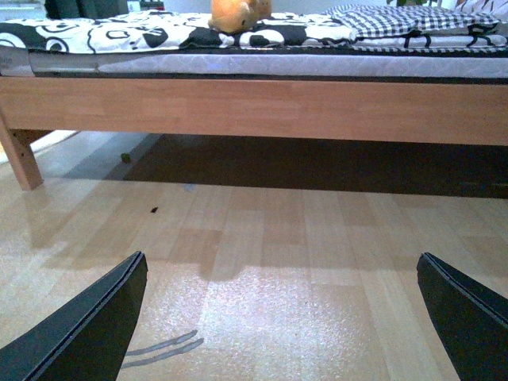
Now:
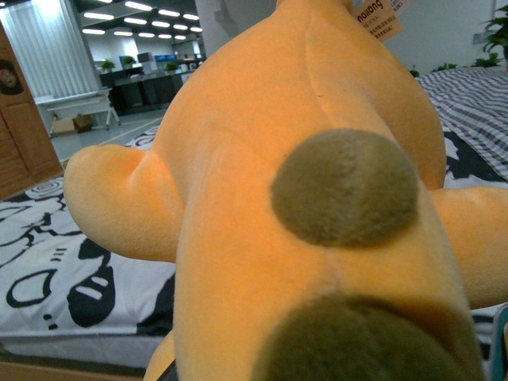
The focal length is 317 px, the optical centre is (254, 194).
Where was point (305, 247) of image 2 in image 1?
out of view
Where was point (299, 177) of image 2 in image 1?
out of view
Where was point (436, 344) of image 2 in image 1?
on the gripper
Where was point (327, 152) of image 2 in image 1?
out of view
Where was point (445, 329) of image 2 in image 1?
on the gripper
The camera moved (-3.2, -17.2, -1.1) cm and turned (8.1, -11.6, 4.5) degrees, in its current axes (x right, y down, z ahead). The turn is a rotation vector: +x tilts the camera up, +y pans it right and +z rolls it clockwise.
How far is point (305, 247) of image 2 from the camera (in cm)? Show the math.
In image 1: out of view, so can't triangulate
Estimated depth ≈ 8.1 cm
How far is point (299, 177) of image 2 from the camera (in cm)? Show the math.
In image 1: out of view, so can't triangulate
Estimated depth ≈ 8.7 cm
